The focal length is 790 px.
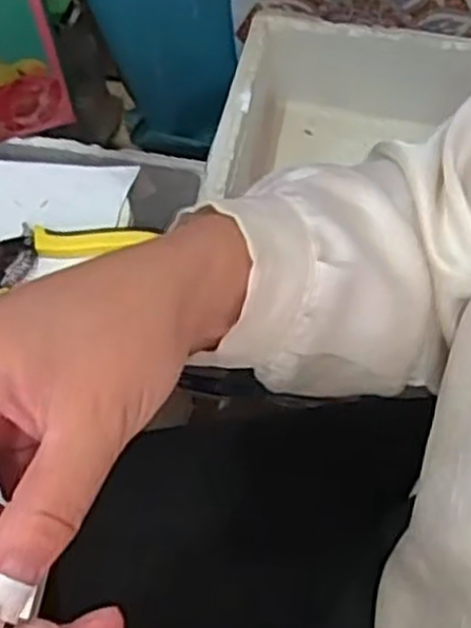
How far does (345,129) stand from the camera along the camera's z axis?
100.3 centimetres

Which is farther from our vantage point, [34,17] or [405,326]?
[34,17]

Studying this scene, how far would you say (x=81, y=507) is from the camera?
0.237 metres

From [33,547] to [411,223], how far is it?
0.221m

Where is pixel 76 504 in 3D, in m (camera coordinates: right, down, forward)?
(-0.045, 0.053, 0.235)

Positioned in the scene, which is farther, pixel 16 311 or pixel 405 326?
pixel 405 326

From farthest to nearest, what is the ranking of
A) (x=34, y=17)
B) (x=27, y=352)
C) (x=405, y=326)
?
1. (x=34, y=17)
2. (x=405, y=326)
3. (x=27, y=352)

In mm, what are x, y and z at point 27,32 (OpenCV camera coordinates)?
(-233, -318, 862)

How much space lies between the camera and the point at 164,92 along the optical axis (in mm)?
973

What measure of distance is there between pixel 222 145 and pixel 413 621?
55.7cm

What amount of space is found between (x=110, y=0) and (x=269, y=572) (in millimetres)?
658

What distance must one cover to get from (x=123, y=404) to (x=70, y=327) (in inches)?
1.13

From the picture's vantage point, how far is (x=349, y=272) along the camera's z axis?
322 millimetres

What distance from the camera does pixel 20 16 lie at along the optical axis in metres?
0.838

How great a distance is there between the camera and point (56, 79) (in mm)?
936

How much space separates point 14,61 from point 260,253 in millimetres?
703

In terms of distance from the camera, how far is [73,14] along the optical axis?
1103mm

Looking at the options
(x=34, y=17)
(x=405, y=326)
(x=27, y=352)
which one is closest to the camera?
(x=27, y=352)

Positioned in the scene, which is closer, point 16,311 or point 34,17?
point 16,311

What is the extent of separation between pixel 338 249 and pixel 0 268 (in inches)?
11.36

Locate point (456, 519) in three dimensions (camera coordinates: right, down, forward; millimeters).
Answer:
(88, 80, 321)

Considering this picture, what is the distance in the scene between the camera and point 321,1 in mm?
871

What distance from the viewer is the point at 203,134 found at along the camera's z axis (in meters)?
1.031
